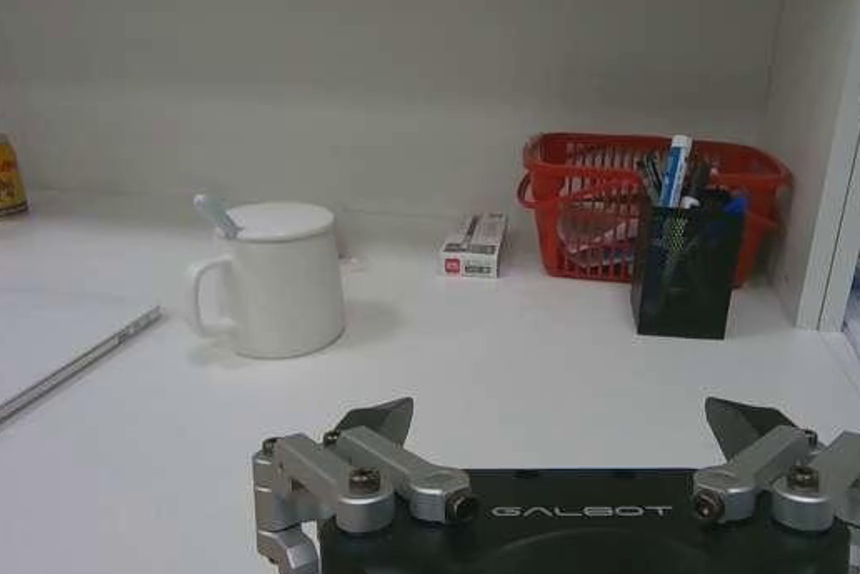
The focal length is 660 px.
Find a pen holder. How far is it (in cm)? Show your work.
Position in the image: (685, 244)
Endpoints: (680, 336), (692, 210)
Apparent size = √((692 − 680)² + (336 − 210)²) = 127 px
True size ≈ 10.5 cm
Depth = focal length × true size ÷ apparent size = 660 × 10.5 ÷ 127 = 54.6 cm
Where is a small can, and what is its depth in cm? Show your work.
Position in the image: (9, 189)
Endpoints: (9, 214), (10, 144)
Apparent size = √((10 − 9)² + (214 − 144)²) = 70 px
True size ≈ 7.9 cm
Depth = focal length × true size ÷ apparent size = 660 × 7.9 ÷ 70 = 74.5 cm
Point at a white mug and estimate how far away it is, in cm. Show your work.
Position in the image: (279, 269)
Endpoints: (255, 206), (270, 357)
Apparent size = √((270 − 255)² + (357 − 206)²) = 152 px
True size ≈ 11.3 cm
Depth = focal length × true size ÷ apparent size = 660 × 11.3 ÷ 152 = 49.1 cm
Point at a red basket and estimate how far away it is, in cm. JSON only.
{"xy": [582, 177], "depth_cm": 58.9}
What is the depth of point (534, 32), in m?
0.73
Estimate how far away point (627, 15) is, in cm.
71.3
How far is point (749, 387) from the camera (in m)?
0.47
